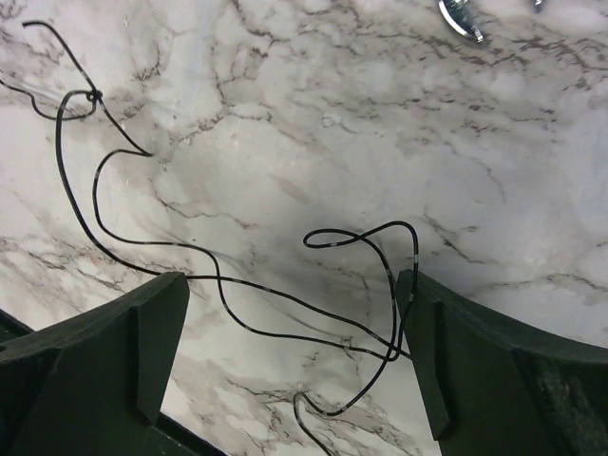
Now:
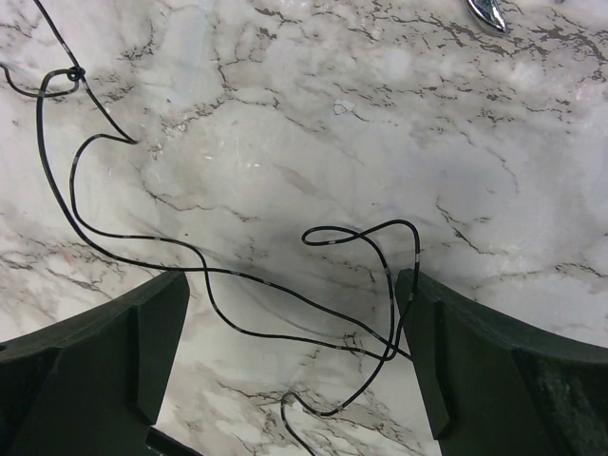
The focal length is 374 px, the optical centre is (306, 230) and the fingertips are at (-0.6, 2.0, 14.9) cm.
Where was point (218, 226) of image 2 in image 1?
[222, 232]
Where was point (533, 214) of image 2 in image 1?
[522, 223]
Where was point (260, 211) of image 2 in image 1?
[259, 218]
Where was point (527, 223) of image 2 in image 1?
[516, 233]
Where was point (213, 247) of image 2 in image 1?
[218, 252]
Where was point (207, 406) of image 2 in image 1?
[218, 401]
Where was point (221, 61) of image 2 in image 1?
[219, 79]
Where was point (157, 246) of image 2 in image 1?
[168, 250]
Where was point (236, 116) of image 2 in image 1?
[234, 130]
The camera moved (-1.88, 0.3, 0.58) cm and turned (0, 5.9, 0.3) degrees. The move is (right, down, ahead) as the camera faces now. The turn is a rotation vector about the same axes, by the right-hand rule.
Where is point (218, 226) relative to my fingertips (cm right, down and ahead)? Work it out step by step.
In image 1: (222, 232)
Lens distortion: small
Corrected for the turn = (222, 232) rotated by (0, -5.9, -0.3) degrees = (180, 233)
Shift in x = 180 − 218 = -38 px
Pixels from centre = 180 − 306 = -126 px
Depth = (focal length × move right − pixels from centre × move ahead) / shift = (374 × (-1.88) − (-126) × 0.58) / (-38) = (-703.12 − (-73.08)) / (-38) = -630.04 / (-38) = 16.6 cm
Right of the camera = (x − centre x) × depth / focal length = (218 − 306) × 16.6 / 374 = -3.9 cm
Down from the camera = (y − centre y) × depth / focal length = (226 − 230) × 16.6 / 374 = -0.2 cm
From the fingertips = (right, down, depth) − fingertips = (-3.9, -0.2, 16.6) − (-0.6, 2.0, 14.9) = (-3.3, -2.2, 1.7) cm
Would the fingertips close on that exact spot? no
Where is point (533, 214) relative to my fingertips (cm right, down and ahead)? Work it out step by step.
In image 1: (522, 223)
Lens distortion: small
Corrected for the turn = (522, 223) rotated by (0, -5.9, -0.3) degrees = (473, 222)
Shift in x = 473 − 533 = -60 px
Pixels from centre = 473 − 306 = 167 px
Depth = (focal length × move right − pixels from centre × move ahead) / shift = (374 × (-1.88) − 167 × 0.58) / (-60) = (-703.12 − 96.86) / (-60) = -799.98 / (-60) = 13.3 cm
Right of the camera = (x − centre x) × depth / focal length = (533 − 306) × 13.3 / 374 = 8.1 cm
Down from the camera = (y − centre y) × depth / focal length = (214 − 230) × 13.3 / 374 = -0.6 cm
From the fingertips = (right, down, depth) − fingertips = (8.1, -0.6, 13.3) − (-0.6, 2.0, 14.9) = (8.7, -2.6, -1.6) cm
Would the fingertips close on that exact spot? no
